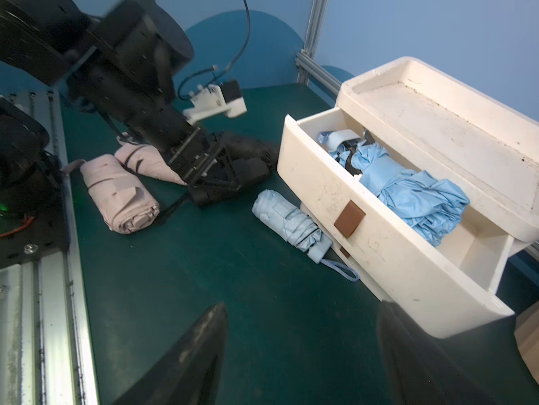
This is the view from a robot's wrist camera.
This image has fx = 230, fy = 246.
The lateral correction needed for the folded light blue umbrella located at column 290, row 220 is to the left.
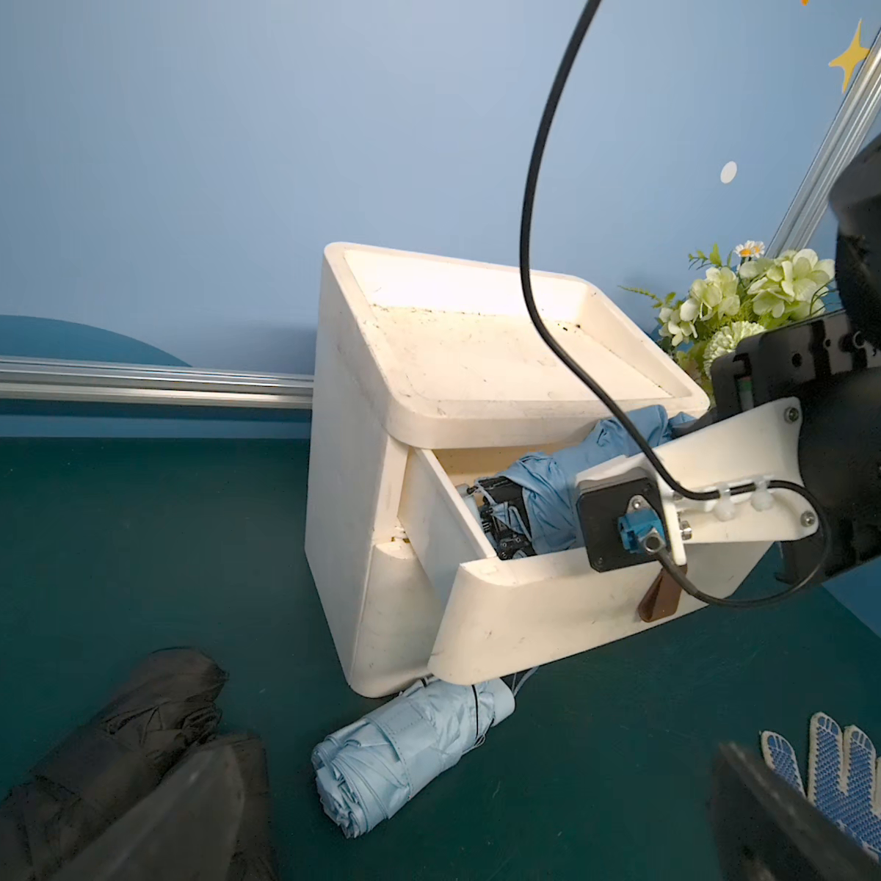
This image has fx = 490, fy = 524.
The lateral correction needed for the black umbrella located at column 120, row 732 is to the left.
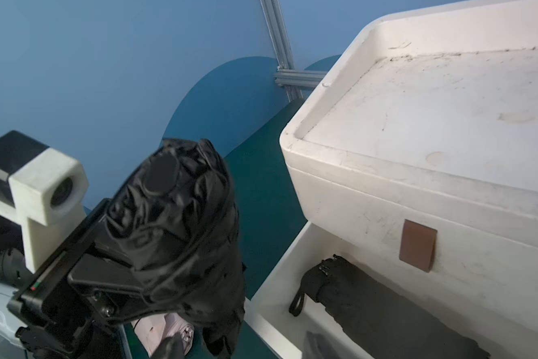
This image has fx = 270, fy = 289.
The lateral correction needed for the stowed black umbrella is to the right.
